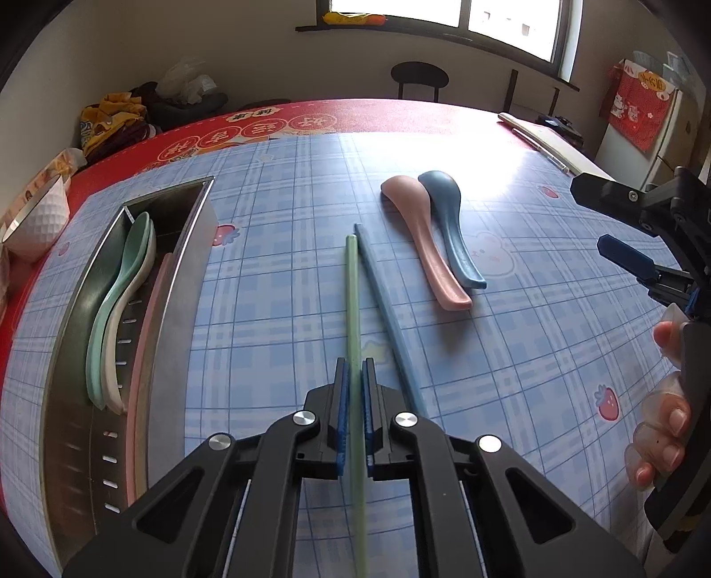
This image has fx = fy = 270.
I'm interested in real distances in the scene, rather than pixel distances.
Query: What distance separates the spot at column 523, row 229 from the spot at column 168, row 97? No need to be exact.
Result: 1118 mm.
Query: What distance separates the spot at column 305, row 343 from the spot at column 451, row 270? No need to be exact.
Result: 98 mm.
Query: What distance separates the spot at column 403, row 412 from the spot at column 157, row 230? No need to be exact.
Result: 229 mm.
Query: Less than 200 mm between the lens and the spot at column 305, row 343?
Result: Yes.
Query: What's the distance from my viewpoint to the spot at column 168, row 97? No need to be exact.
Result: 609 mm.
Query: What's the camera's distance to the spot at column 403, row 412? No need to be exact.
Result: 80 mm.
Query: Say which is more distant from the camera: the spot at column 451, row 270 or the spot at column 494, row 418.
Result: The spot at column 451, row 270.
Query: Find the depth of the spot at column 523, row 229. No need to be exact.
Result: 201 mm.
